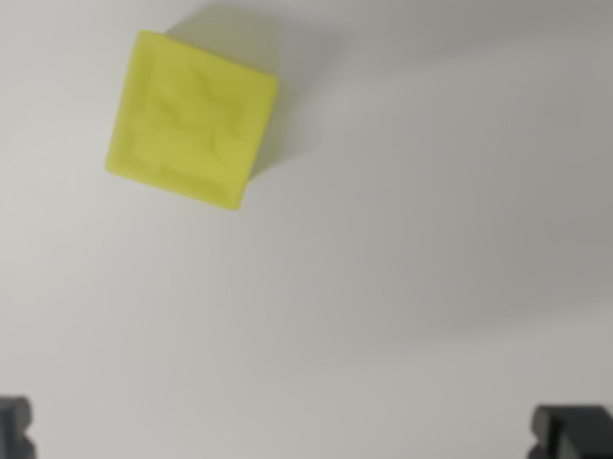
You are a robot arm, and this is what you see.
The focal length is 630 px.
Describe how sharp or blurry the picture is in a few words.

Slightly soft and blurry overall

Give me the depth of the point at (249, 407). (in meters)

0.33

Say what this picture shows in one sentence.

A yellow-green cube with a bumpy face sits on a plain light grey surface, with dark gripper tips showing in the two bottom corners.

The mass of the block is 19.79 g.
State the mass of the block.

19.79 g

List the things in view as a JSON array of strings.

["yellow-green cube", "light grey surface", "left dark gripper tip", "right dark gripper tip"]

In this picture, how far from the camera is the yellow cube located at (192, 119)? (in meters)

0.24

For this image, determine the depth of the point at (81, 419). (in meters)

0.33

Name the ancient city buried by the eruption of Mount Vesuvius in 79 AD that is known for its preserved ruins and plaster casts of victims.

Pompeii

